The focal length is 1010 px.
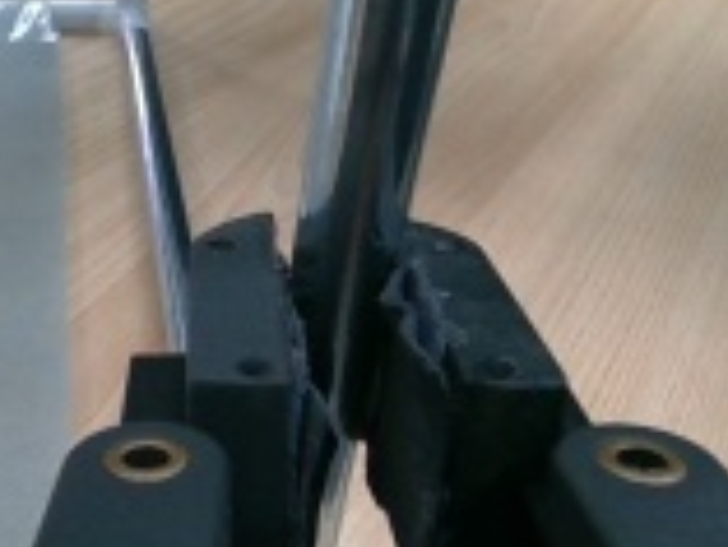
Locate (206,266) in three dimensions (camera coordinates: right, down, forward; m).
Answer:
(-0.015, -0.001, 0.096)

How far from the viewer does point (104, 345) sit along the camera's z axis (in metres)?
0.212

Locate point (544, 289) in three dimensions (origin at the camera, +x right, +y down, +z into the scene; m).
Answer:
(0.043, 0.004, 0.256)

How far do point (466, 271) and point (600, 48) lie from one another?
32.0 cm

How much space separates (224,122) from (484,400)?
0.233 meters

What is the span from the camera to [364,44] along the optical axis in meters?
0.084

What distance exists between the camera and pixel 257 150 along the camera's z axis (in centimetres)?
29.0

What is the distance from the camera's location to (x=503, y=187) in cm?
29.5

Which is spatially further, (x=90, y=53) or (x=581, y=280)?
(x=90, y=53)

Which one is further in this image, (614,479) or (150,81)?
(150,81)

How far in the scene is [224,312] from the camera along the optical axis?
0.088 m

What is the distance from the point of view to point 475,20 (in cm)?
39.9

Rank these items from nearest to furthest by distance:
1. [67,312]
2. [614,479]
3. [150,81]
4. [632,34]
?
[614,479]
[67,312]
[150,81]
[632,34]

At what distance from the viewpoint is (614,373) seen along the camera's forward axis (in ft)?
0.769

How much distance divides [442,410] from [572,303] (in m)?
0.177

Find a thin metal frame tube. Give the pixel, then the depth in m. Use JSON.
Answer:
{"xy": [391, 16], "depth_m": 0.082}

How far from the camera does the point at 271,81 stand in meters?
0.328

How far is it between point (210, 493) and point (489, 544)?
0.084 ft
